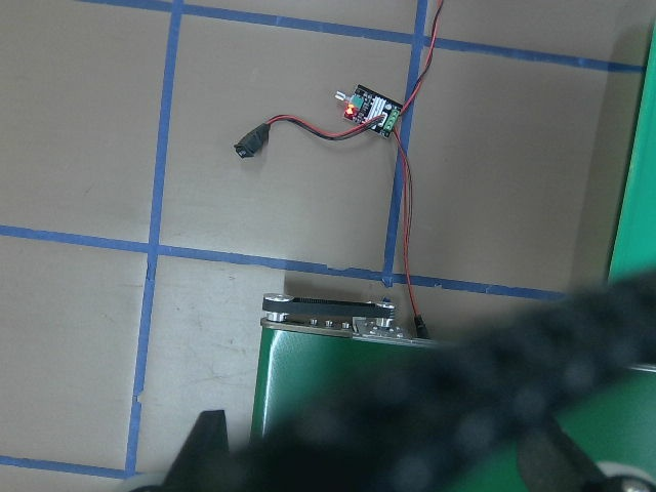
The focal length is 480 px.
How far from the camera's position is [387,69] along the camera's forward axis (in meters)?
0.470

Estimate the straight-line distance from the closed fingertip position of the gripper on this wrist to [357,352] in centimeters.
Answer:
25.6

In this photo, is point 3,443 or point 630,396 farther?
point 3,443

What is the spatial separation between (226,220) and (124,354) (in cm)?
17.1

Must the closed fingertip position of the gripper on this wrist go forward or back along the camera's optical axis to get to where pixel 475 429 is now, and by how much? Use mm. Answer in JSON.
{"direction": "back", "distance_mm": 21}

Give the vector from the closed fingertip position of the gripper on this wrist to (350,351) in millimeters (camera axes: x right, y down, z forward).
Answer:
(4, 32, 254)

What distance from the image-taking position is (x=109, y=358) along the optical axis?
484 millimetres

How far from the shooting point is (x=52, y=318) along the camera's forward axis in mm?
481

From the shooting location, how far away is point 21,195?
0.472 m

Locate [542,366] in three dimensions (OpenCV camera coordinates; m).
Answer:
(0.069, 0.039, 0.155)

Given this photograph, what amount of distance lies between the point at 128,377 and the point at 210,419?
39.7cm

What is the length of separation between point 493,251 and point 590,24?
24.5 cm

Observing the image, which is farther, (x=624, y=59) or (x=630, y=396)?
(x=624, y=59)

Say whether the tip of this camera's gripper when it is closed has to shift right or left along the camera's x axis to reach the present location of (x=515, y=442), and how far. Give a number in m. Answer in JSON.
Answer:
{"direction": "right", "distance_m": 0.044}

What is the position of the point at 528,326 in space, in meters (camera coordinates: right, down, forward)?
(0.070, 0.028, 0.168)

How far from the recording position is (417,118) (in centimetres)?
47.4

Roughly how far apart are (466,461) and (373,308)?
1.006 ft

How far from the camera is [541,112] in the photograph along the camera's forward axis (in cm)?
47.6

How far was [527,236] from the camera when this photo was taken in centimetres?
48.4

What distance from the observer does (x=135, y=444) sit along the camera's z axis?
1.609 feet

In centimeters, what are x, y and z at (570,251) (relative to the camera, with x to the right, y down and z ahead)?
(24.5, 0.4, 48.5)

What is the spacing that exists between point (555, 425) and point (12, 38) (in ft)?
1.842

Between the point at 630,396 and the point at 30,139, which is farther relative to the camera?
the point at 30,139

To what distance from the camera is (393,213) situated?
0.480 metres

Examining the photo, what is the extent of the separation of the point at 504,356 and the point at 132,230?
413mm
